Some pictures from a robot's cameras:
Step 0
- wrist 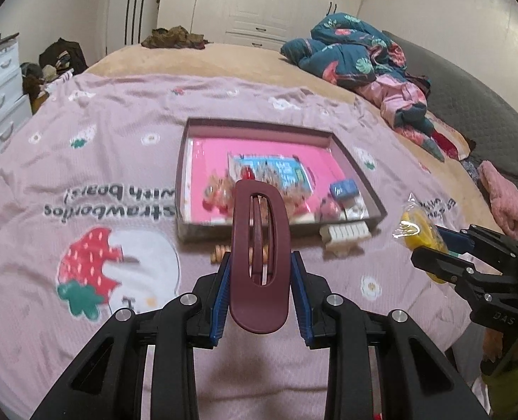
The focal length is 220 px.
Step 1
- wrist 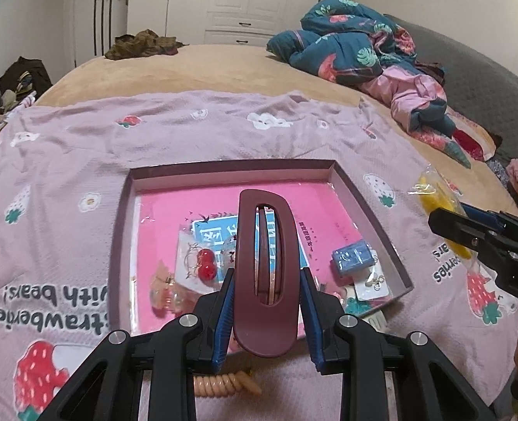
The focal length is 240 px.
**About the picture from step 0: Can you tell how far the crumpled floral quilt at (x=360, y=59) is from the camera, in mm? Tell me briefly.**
874 mm from the camera.

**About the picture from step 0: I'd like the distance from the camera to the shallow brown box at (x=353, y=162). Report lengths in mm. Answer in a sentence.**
That's 385 mm.

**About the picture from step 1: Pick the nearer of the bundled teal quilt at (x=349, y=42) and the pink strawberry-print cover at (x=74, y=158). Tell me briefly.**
The pink strawberry-print cover.

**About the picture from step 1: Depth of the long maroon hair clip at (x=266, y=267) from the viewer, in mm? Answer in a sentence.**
That's 111 mm.

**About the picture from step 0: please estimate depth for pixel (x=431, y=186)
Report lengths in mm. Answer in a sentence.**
The depth is 463 mm.

